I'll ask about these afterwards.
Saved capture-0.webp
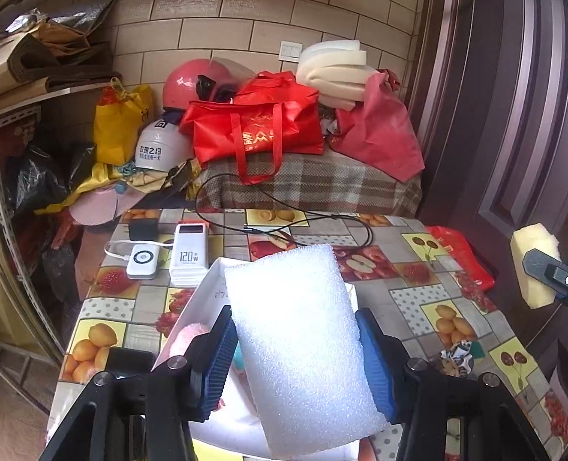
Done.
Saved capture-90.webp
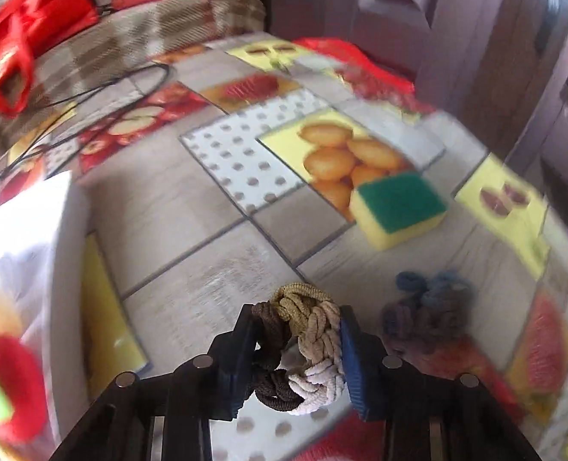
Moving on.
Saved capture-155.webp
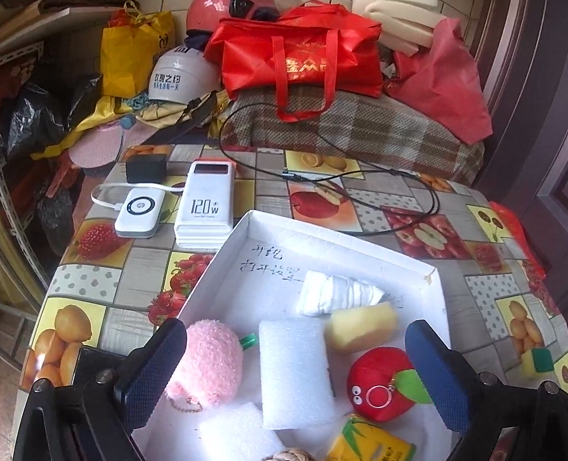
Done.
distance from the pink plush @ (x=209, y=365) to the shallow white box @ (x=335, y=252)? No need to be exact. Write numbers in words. Twenty centimetres
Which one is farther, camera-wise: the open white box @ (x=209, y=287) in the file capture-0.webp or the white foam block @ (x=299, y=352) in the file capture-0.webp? The open white box
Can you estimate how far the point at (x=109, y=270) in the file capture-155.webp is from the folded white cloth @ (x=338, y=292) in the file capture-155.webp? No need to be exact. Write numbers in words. Twenty-six centimetres
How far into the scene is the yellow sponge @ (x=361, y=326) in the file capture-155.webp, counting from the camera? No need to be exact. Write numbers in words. Twenty centimetres
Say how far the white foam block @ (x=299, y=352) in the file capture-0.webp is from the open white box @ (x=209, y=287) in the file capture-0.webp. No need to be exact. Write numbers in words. Thirty-seven centimetres
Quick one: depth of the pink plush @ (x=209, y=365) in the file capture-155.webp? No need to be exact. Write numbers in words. Seventeen centimetres
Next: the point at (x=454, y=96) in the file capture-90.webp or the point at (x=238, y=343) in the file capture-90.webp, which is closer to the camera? The point at (x=238, y=343) in the file capture-90.webp
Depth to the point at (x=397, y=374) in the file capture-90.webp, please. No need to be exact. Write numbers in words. Seven centimetres
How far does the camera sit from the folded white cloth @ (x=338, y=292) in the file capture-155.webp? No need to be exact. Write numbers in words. Twenty-five centimetres
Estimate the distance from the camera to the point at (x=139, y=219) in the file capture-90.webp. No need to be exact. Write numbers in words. Eighteen centimetres
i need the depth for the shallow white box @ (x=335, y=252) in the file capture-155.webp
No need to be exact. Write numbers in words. Thirty-two centimetres
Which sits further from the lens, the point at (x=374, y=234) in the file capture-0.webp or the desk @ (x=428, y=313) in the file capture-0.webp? The point at (x=374, y=234) in the file capture-0.webp
